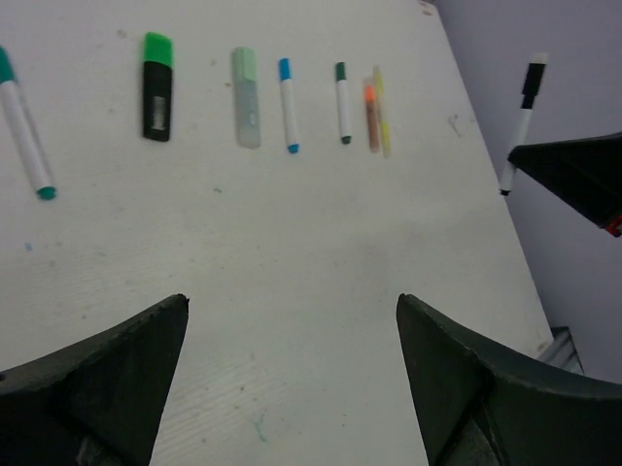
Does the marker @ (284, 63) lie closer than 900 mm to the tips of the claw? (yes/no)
yes
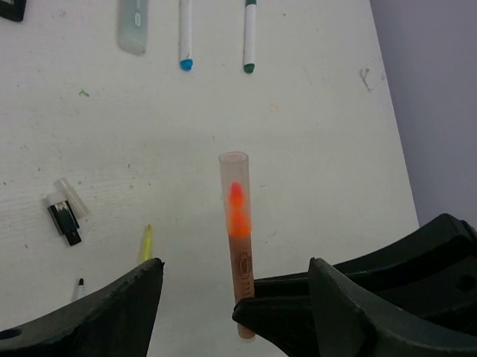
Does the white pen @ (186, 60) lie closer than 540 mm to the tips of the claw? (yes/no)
yes
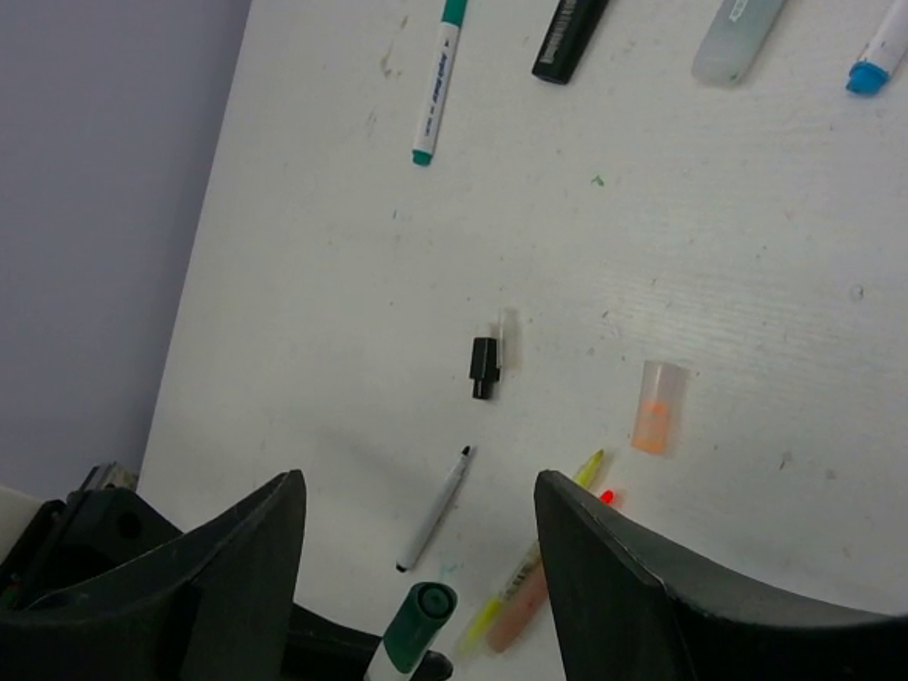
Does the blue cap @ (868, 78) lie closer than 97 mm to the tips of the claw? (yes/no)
no
